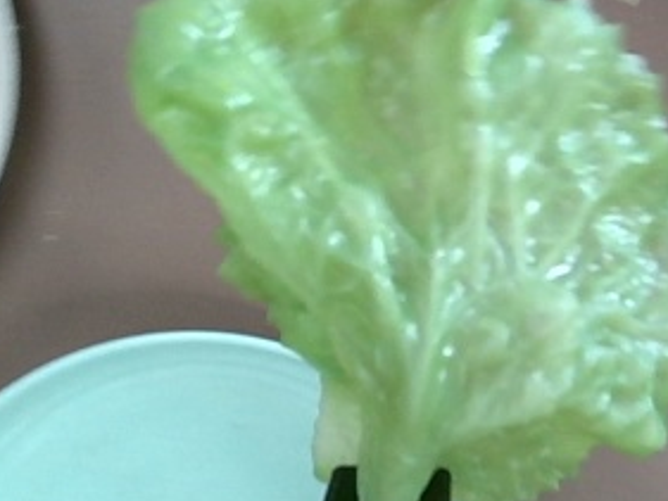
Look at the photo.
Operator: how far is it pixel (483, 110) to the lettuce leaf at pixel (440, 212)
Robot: About 1.7 cm.
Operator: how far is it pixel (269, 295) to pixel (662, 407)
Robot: About 6.8 cm.
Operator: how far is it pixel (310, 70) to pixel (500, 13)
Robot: About 3.1 cm.
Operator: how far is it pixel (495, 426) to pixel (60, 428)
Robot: About 21.5 cm.
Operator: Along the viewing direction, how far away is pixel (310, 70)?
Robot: About 13.7 cm.
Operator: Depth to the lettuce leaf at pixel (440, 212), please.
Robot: About 13.8 cm.
